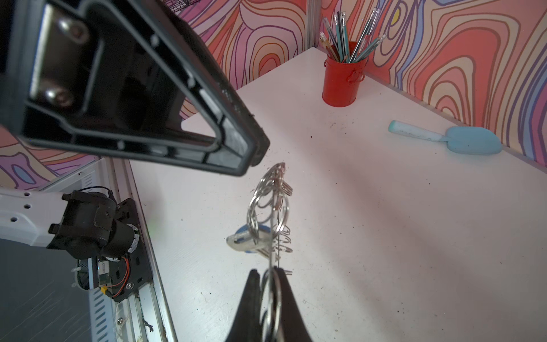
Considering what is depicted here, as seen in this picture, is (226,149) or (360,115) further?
(360,115)

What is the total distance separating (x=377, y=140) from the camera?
45.1cm

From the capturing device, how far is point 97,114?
0.238 feet

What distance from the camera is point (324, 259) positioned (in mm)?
341

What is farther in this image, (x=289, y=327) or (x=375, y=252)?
(x=375, y=252)

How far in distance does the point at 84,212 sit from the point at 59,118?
321mm

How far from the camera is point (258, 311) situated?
6.8 centimetres

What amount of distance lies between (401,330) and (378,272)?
0.072 meters

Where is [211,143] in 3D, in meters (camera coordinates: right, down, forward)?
(-0.019, -0.010, 0.073)

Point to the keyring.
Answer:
(270, 207)

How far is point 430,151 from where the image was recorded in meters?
0.418

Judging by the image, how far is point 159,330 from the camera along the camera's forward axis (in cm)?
31.9

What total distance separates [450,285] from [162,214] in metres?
0.543

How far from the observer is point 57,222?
0.268 meters

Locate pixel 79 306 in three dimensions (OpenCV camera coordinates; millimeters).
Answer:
(-342, 238, 356)

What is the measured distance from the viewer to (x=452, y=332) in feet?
0.888

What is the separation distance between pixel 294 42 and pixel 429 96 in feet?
1.484

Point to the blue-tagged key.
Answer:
(247, 239)

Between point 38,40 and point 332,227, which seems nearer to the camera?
point 38,40
